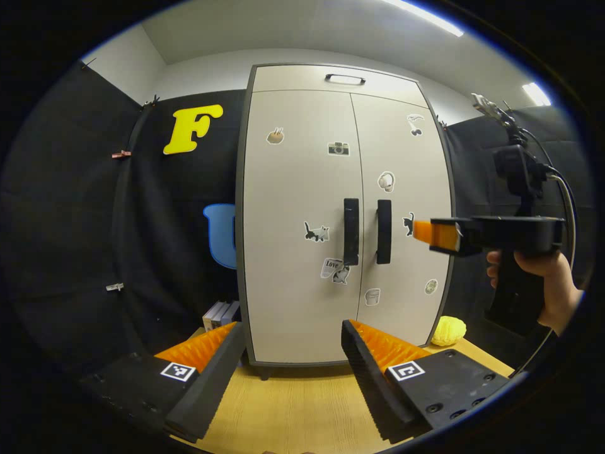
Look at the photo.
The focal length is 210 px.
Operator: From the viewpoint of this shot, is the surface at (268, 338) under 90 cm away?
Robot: Yes
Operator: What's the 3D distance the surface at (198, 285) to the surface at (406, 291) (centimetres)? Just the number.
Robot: 82.9
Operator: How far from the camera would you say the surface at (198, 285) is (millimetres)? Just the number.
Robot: 800
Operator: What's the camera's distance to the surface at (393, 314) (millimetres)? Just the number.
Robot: 435
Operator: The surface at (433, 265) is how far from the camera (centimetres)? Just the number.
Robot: 43.6
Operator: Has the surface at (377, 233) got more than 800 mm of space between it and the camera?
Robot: No
